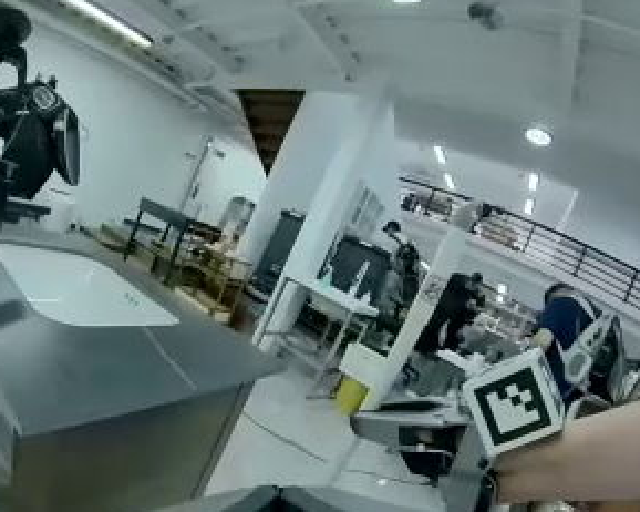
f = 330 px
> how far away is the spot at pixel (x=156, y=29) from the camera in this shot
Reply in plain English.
The spot at pixel (x=156, y=29) sits 3.19 m from the camera.
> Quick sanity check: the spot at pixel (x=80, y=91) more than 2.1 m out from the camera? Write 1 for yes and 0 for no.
1
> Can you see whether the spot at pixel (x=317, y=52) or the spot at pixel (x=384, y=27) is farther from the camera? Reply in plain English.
Of the pair the spot at pixel (x=317, y=52) and the spot at pixel (x=384, y=27), the one farther out is the spot at pixel (x=317, y=52).
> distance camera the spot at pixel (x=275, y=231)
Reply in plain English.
The depth of the spot at pixel (x=275, y=231) is 3.50 m.
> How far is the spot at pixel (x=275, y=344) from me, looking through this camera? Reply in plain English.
The spot at pixel (x=275, y=344) appears at a camera distance of 2.84 m.
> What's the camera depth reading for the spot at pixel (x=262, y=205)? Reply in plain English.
The distance from the camera to the spot at pixel (x=262, y=205) is 3.46 m.
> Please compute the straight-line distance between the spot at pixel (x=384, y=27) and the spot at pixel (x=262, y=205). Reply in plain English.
The 3D distance between the spot at pixel (x=384, y=27) and the spot at pixel (x=262, y=205) comes to 1.96 m.
